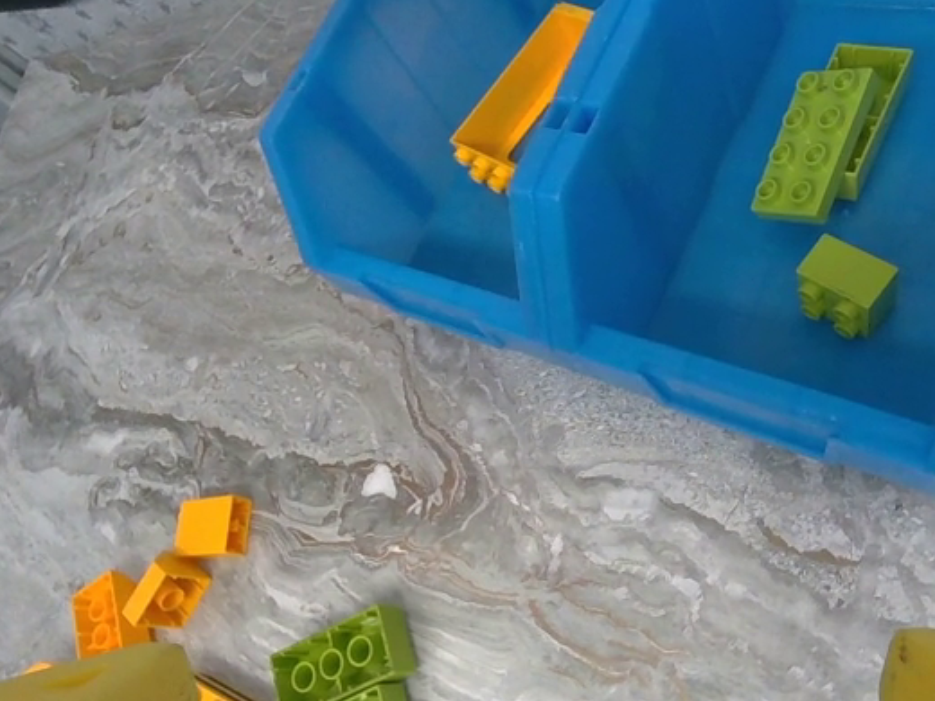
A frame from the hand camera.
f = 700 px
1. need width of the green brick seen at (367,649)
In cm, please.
3.1 centimeters
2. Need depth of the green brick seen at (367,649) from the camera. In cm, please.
32.2 centimeters
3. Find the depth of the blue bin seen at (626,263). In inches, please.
11.4 inches
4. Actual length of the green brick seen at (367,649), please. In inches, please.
2.7 inches
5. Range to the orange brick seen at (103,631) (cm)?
38.2 centimeters
